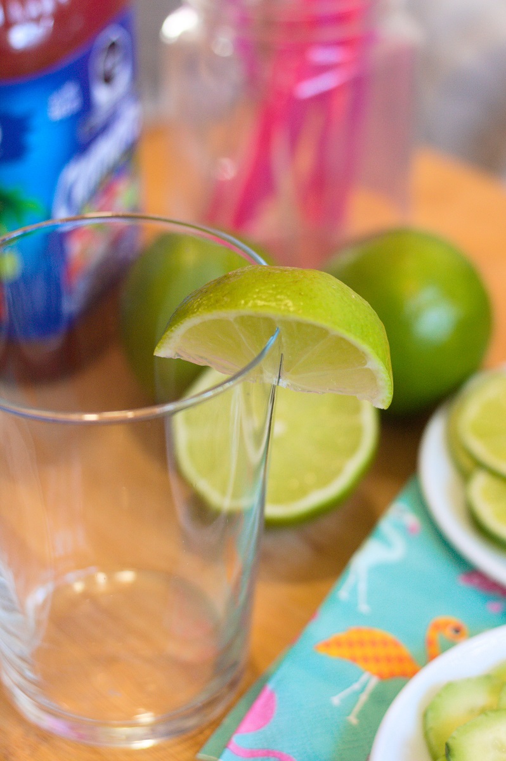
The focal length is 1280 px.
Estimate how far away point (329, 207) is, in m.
0.514
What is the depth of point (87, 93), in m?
0.409
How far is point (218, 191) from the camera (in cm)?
51.9
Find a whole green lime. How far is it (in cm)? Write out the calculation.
Position in the image: (421, 311)
Edges: (387, 231), (454, 388)
Apparent size = √((454 - 387)² + (388 - 231)²) = 171 px
Physical size ≈ 5.4 cm
Depth = focal length · physical size / apparent size = 1280 · 5.4 / 171 = 40.4 cm
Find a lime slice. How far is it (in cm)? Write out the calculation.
Position in the image: (300, 320)
Edges: (177, 309), (387, 352)
Apparent size = √((387 - 177)² + (352 - 309)²) = 214 px
Physical size ≈ 4.7 cm
Depth = focal length · physical size / apparent size = 1280 · 4.7 / 214 = 28.1 cm
